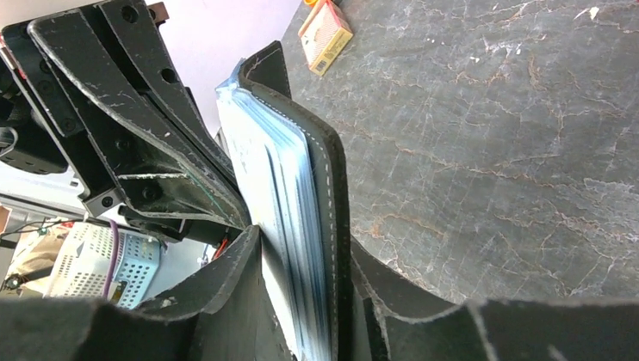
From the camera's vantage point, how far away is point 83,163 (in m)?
0.189

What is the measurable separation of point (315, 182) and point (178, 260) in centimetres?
71.7

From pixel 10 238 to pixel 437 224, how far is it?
33.78 inches

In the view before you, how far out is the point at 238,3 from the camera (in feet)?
2.243

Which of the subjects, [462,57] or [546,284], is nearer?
[546,284]

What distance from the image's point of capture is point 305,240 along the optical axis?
9.7cm

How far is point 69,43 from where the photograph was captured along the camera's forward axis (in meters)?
0.153

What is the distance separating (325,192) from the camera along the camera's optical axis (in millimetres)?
85

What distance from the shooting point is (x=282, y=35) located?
0.706 meters

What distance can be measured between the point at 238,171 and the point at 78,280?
803 millimetres

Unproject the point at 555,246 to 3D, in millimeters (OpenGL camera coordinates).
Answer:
(122, -34, -198)

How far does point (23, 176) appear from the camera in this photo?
412 millimetres

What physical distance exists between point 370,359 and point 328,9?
0.492m

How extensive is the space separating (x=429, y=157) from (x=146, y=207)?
0.666 feet

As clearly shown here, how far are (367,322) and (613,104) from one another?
0.665 ft

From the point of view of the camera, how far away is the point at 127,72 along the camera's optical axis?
0.566 ft

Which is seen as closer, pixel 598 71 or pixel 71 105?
pixel 71 105

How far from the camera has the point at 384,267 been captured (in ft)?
0.325

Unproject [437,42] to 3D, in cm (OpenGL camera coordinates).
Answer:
(10.0, 11.8, -32.7)

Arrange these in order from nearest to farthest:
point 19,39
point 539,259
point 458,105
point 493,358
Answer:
point 493,358
point 19,39
point 539,259
point 458,105

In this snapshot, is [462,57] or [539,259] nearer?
[539,259]

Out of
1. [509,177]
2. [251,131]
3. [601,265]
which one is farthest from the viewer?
[509,177]

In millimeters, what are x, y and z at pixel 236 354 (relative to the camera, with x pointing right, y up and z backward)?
(-20, -42, -87)
